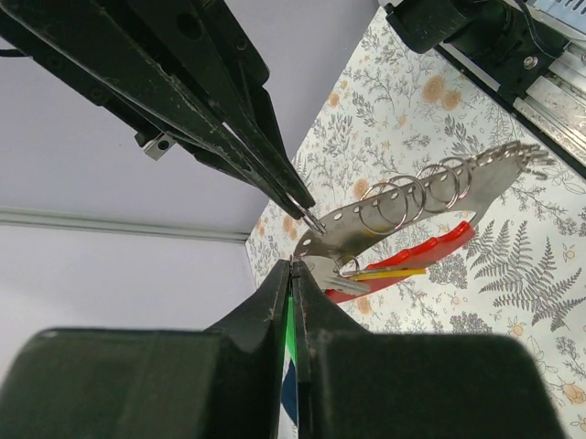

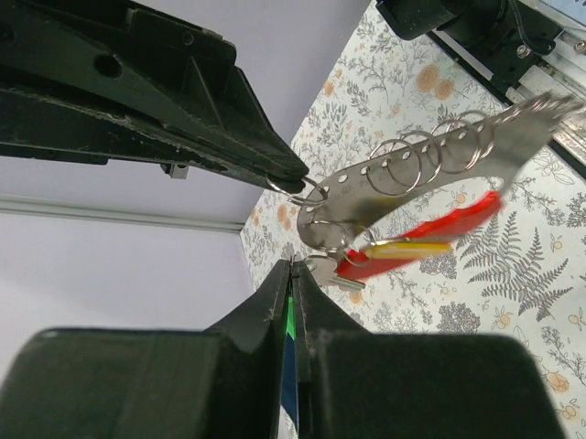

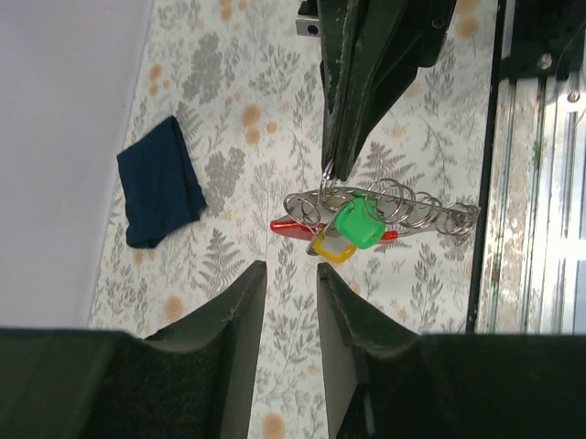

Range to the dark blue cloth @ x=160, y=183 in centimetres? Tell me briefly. About 66.3 cm from the camera.
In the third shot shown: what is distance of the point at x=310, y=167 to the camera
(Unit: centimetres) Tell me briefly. 54.4 cm from the camera.
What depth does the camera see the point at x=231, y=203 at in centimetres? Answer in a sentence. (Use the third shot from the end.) The camera is 100.1 cm from the point at x=231, y=203.
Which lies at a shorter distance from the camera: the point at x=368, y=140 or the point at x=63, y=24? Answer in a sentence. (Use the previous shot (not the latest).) That's the point at x=63, y=24.
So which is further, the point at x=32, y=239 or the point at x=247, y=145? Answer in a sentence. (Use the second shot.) That would be the point at x=32, y=239.
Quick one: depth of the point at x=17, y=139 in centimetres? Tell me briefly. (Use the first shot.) 69.6 cm from the camera.
